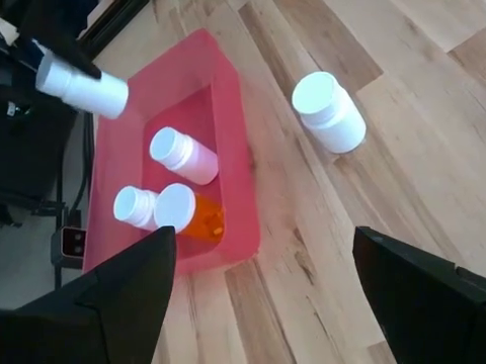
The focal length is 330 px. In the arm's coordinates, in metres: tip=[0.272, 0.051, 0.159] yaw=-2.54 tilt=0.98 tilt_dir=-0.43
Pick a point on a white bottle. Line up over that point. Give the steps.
White bottle: at (321, 101)
Where the gripper would land: (399, 290)
Offset right in the picture ≈ -0.012 m
Offset up in the picture ≈ 0.124 m
Picture right, in the arm's axes = (cos(yaw), sin(yaw)) = (cos(-2.54), sin(-2.54)) = (-0.824, -0.566)
Picture up, in the arm's axes = (-sin(yaw), cos(yaw)) = (0.566, -0.824)
Move = offset right · picture right + offset up · picture up = -0.012 · (-0.824, -0.566) + 0.124 · (0.566, -0.824) = (0.080, -0.095) m
Goal = tip + move = (0.272, 0.051) + (0.080, -0.095) = (0.352, -0.044) m
Distance to move = √(0.080² + (-0.095)²) = 0.124 m
Lined up before moving (within 0.02 m)? 0.124 ≥ 0.02, so no
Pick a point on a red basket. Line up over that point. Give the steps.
Red basket: at (184, 89)
Where the gripper would land: (399, 290)
Offset right in the picture ≈ -0.208 m
Offset up in the picture ≈ 0.266 m
Picture right, in the arm's axes = (cos(yaw), sin(yaw)) = (cos(-2.54), sin(-2.54)) = (-0.824, -0.566)
Picture up, in the arm's axes = (-sin(yaw), cos(yaw)) = (0.566, -0.824)
Move = offset right · picture right + offset up · picture up = -0.208 · (-0.824, -0.566) + 0.266 · (0.566, -0.824) = (0.322, -0.101) m
Goal = tip + move = (0.272, 0.051) + (0.322, -0.101) = (0.594, -0.050) m
Distance to move = √(0.322² + (-0.101)²) = 0.337 m
Lined up before moving (within 0.02 m)? 0.337 ≥ 0.02, so no
